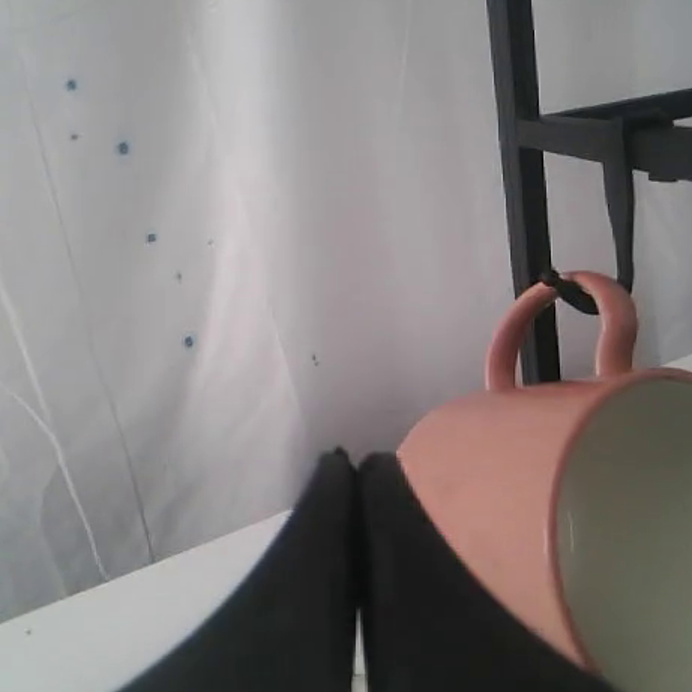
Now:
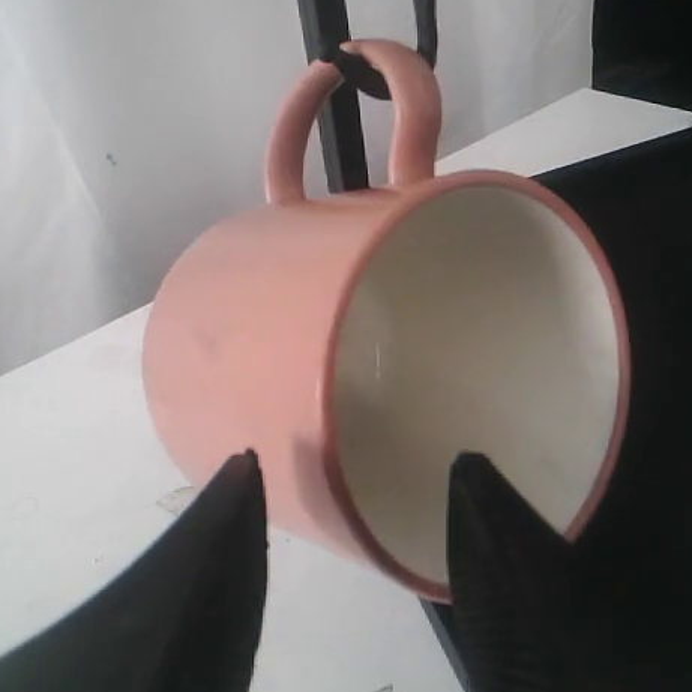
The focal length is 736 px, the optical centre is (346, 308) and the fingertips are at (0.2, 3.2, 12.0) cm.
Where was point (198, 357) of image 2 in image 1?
[438, 499]
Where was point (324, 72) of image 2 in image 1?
[544, 292]
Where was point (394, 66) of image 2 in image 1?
[600, 290]
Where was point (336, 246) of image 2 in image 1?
[553, 419]
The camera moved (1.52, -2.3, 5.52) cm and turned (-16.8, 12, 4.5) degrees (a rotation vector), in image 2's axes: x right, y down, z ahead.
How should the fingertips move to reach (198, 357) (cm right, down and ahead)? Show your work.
In image 1: (438, 499)
Lens distortion: small
Corrected for the turn = (438, 499) rotated by (16.8, -12, -4.5) degrees = (288, 277)
Disparity in x = 288 - 198 = 90 px
Pixels from centre = 288 - 346 = -58 px
Depth = (focal length × move right - pixels from centre × move ahead) / disparity = (736 × 1.52 - (-58) × 5.52) / 90 = (1118.72 - (-320.16)) / 90 = 1438.88 / 90 = 16.0 cm
Right of the camera = (x - centre x) × depth / focal length = (198 - 346) × 16.0 / 736 = -3.2 cm
Down from the camera = (y - centre y) × depth / focal length = (357 - 308) × 16.0 / 736 = 1.1 cm
Offset = (right, down, depth) - fingertips = (-3.2, 1.1, 16.0) - (0.2, 3.2, 12.0) = (-3.4, -2.1, 4.0) cm
Would closing now pinch that exact spot? no
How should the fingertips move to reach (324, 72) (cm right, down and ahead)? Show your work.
In image 1: (544, 292)
Lens distortion: small
Corrected for the turn = (544, 292) rotated by (16.8, -12, -4.5) degrees = (380, 62)
Disparity in x = 380 - 324 = 56 px
Pixels from centre = 380 - 346 = 34 px
Depth = (focal length × move right - pixels from centre × move ahead) / disparity = (736 × 1.52 - 34 × 5.52) / 56 = (1118.72 - 187.68) / 56 = 931.04 / 56 = 16.6 cm
Right of the camera = (x - centre x) × depth / focal length = (324 - 346) × 16.6 / 736 = -0.5 cm
Down from the camera = (y - centre y) × depth / focal length = (72 - 308) × 16.6 / 736 = -5.3 cm
Offset = (right, down, depth) - fingertips = (-0.5, -5.3, 16.6) - (0.2, 3.2, 12.0) = (-0.7, -8.5, 4.6) cm
Would closing now pinch that exact spot? no
